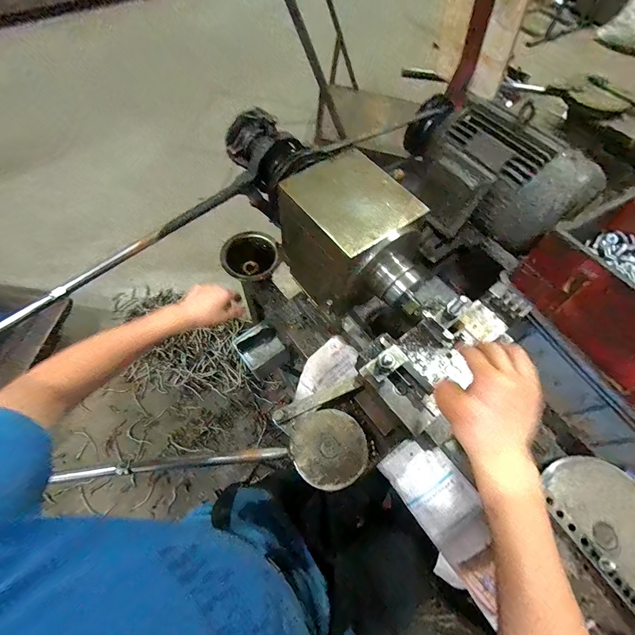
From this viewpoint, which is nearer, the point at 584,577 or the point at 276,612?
the point at 276,612

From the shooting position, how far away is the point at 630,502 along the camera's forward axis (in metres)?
0.44

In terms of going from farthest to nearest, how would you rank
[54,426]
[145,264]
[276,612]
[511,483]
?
[145,264] → [54,426] → [276,612] → [511,483]

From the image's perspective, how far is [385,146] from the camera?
1.91 meters

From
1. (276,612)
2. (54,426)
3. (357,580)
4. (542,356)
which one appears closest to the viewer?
(276,612)

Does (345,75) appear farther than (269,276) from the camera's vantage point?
Yes

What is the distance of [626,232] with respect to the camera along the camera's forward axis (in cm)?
59.1

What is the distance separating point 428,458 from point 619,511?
0.820 feet

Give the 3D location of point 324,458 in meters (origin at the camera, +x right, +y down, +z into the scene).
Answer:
(0.010, 0.188, 0.420)

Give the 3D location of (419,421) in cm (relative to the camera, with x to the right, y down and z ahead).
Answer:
(13.6, 13.8, 42.2)

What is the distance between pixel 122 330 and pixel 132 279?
1263mm

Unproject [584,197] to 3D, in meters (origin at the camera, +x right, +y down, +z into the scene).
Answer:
(0.450, -0.203, 0.534)

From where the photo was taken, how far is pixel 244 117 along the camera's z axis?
58.3cm

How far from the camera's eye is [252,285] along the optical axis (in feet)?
2.53

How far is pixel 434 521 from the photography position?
0.53 metres

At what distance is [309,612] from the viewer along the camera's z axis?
443 millimetres

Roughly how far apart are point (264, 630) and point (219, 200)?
58.0cm

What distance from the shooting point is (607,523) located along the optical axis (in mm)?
425

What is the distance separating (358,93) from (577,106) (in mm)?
1581

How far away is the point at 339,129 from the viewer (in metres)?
1.84

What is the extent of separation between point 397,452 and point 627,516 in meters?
0.31

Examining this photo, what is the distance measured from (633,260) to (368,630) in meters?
0.75

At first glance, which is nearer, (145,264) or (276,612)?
(276,612)
